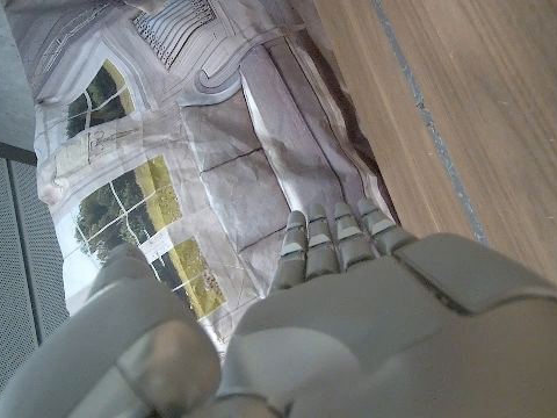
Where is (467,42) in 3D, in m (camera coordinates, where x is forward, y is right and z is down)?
(0.194, 0.147, -0.119)

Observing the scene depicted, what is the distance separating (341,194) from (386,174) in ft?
0.330

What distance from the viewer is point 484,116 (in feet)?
0.654

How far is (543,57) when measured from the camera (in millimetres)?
141

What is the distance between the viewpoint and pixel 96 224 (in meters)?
0.606

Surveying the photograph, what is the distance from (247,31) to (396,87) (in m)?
0.400

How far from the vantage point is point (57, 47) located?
0.749 metres

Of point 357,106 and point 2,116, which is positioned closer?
point 357,106

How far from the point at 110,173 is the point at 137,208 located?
10.0 cm

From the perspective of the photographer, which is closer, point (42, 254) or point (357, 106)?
point (357, 106)

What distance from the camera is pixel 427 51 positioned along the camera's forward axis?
24.8 cm

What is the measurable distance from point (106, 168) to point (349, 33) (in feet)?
1.851

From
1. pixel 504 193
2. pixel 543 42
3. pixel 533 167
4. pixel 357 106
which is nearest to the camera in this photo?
pixel 543 42

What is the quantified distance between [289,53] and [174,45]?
0.285m

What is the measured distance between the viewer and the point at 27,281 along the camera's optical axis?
1270 millimetres

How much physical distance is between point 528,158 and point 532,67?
0.055 metres

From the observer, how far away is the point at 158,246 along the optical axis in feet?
1.846

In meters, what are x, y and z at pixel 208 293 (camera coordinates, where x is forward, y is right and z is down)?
(0.543, -0.142, 0.160)

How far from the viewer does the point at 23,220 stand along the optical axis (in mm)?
1340

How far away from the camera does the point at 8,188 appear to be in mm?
1335

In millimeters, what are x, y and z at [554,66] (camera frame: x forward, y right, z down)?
(136, 155, -73)

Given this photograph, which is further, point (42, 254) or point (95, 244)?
point (42, 254)

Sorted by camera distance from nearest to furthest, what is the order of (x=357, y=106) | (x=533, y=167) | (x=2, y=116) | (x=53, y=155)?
(x=533, y=167) < (x=357, y=106) < (x=53, y=155) < (x=2, y=116)
